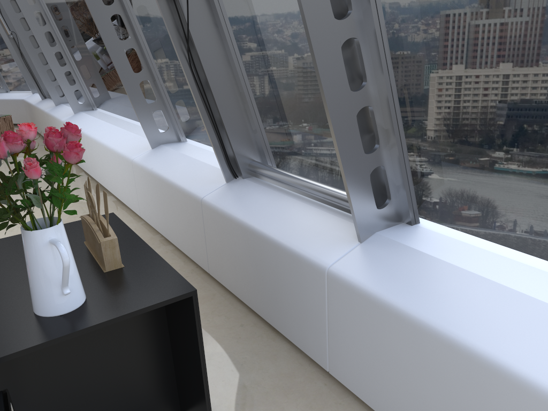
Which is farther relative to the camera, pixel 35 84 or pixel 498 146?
pixel 35 84

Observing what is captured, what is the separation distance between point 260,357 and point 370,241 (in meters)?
0.92

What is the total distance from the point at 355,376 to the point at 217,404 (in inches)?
26.6

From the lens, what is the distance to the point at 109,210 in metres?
5.10

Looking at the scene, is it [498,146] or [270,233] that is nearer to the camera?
[498,146]

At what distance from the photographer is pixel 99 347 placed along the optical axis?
1.82 m

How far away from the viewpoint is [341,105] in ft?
6.50

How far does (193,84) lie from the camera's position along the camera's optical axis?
9.91ft

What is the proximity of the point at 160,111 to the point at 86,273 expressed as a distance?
330cm

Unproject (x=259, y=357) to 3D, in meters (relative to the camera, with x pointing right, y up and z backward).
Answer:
(-0.08, -0.83, -2.60)

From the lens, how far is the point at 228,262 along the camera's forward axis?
10.2 feet

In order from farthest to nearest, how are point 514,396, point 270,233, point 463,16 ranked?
point 270,233 → point 463,16 → point 514,396

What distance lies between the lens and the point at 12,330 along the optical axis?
1.43 m

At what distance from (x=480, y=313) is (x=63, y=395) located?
1.56 m

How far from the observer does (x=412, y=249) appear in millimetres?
2107

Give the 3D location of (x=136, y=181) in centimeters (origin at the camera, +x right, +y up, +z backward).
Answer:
(-131, 23, -452)

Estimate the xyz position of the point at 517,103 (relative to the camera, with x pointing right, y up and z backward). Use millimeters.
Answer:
(817, 344, -1593)

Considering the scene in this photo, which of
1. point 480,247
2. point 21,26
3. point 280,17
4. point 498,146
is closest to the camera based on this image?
point 498,146

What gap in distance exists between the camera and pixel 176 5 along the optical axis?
9.12ft

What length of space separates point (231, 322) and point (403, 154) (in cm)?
149

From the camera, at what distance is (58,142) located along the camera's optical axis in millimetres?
1375

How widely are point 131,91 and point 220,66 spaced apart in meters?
1.63

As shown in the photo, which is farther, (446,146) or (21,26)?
(21,26)
